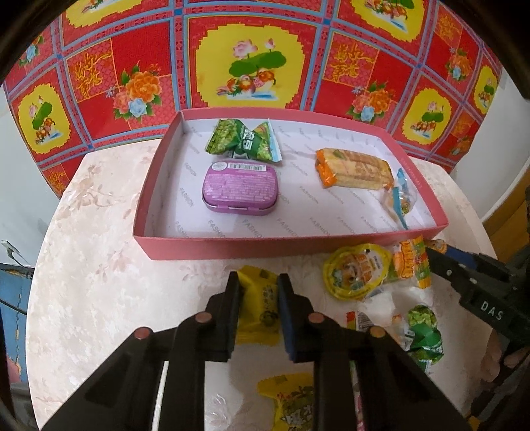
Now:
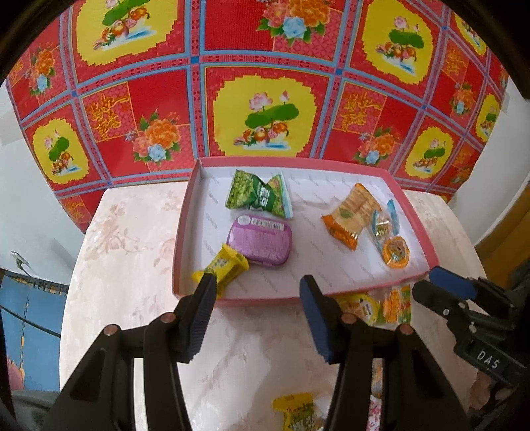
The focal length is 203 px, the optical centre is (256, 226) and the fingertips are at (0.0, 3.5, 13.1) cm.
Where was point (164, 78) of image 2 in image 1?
[147, 31]
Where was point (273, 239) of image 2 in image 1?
[255, 181]
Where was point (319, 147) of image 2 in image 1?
[309, 98]
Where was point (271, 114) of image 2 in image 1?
[256, 61]
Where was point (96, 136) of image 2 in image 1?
[78, 96]
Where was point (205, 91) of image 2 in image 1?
[187, 41]
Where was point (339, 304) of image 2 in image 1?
[340, 256]
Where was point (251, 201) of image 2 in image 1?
[234, 145]
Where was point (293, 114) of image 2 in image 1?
[280, 61]
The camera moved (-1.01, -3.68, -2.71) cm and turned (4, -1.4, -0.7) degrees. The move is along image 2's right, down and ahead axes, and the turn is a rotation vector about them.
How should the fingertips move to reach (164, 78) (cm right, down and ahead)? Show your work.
In image 1: (147, 31)
Lens distortion: too large to triangulate
Depth ≈ 14.7 cm
Right of the camera ≈ -9.3 cm
Down from the camera ≈ -14.8 cm
From the fingertips = (right, down, depth) - fingertips = (-9.3, -14.8, 14.7) - (0.0, 3.5, 13.1) = (-9.3, -18.3, 1.6) cm
Would the fingertips close on that exact spot? no
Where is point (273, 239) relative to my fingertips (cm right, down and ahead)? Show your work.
In image 1: (255, 181)
Lens distortion: small
Without the rotation = (255, 181) rotated by (-4, 1.4, 0.7) degrees = (260, 196)
Shift in y = 196 - 239 = -43 px
Pixels from centre = 196 - 226 = -30 px
Depth = (focal length * move down - pixels from centre * move ahead) / shift = (203 * (-3.68) - (-30) * (-2.71)) / (-43) = (-747.04 - 81.3) / (-43) = -828.34 / (-43) = 19.3 cm
Right of the camera = (x - centre x) * depth / focal length = (273 - 256) * 19.3 / 203 = 1.6 cm
Down from the camera = (y - centre y) * depth / focal length = (239 - 226) * 19.3 / 203 = 1.2 cm
From the fingertips = (right, down, depth) - fingertips = (1.6, 1.2, 19.3) - (0.0, 3.5, 13.1) = (1.6, -2.3, 6.2) cm
Would the fingertips close on that exact spot? no
